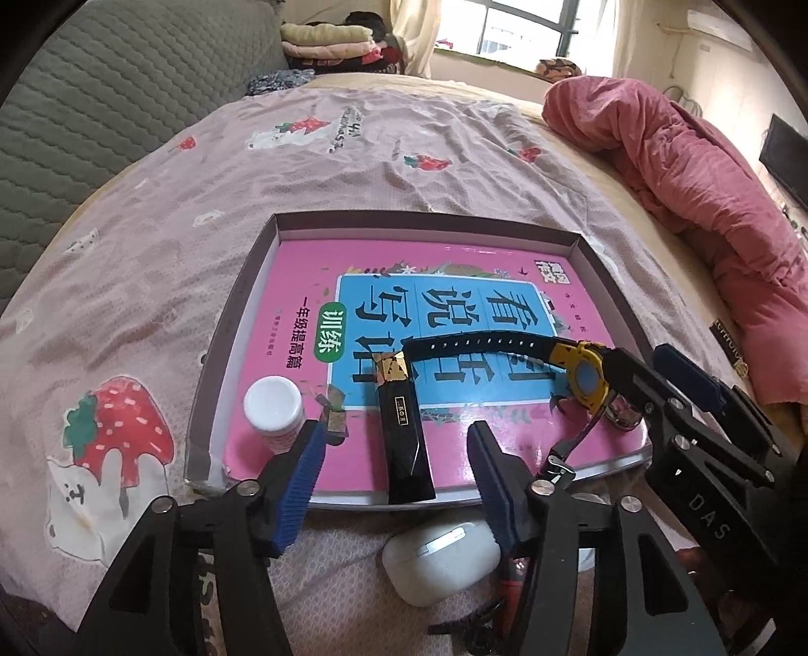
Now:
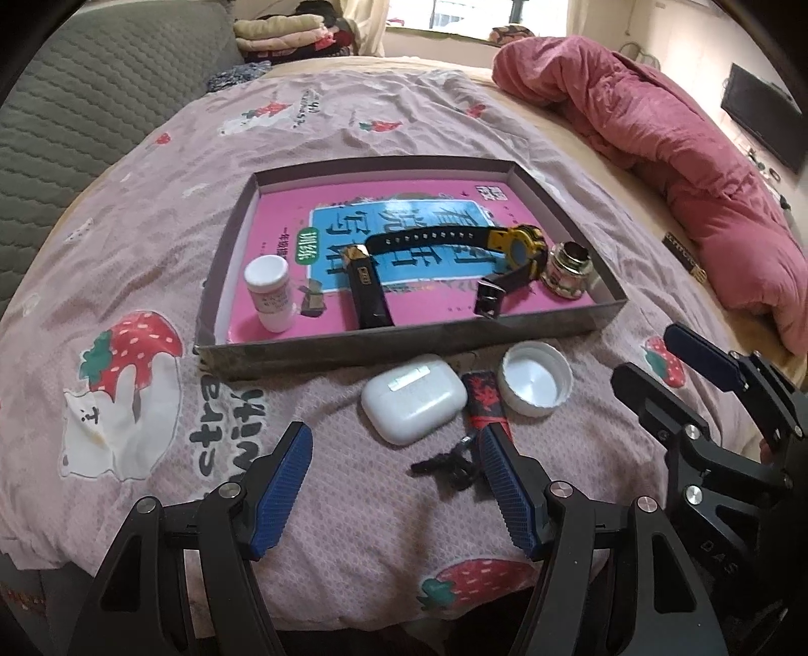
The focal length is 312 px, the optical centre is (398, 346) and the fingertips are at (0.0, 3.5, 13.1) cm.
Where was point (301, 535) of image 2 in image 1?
out of view
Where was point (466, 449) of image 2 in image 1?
[490, 618]
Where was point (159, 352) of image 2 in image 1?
[145, 453]
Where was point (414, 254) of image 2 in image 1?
[462, 363]
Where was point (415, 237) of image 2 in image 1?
[466, 343]
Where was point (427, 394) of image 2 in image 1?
[459, 560]
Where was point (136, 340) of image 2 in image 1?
[120, 424]
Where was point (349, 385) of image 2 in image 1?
[370, 538]
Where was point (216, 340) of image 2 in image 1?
[211, 464]
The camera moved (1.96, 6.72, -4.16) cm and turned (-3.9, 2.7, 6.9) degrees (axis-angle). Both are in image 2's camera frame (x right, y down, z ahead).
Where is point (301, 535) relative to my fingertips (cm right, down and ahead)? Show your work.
In image 1: out of view, so can't triangulate
Depth by eye ≈ 13.8 cm
Right of the camera ≈ -5.2 cm
Down from the camera ≈ 10.0 cm
From the fingertips = (right, down, depth) - fingertips = (-5.2, 10.0, 13.8) - (0.0, 3.5, 13.1) = (-5.2, 6.5, 0.7) cm
Would closing now pinch that exact spot? no
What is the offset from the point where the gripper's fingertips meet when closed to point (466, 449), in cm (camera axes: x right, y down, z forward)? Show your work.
In image 1: (490, 618)
Lens distortion: too large to triangulate
Depth by eye ≈ 15.8 cm
Right of the camera ≈ 3.6 cm
Down from the camera ≈ 5.5 cm
From the fingertips = (right, down, depth) - fingertips = (3.6, 5.5, 15.8) - (0.0, 3.5, 13.1) = (3.6, 2.0, 2.7) cm
Would closing now pinch that exact spot? no
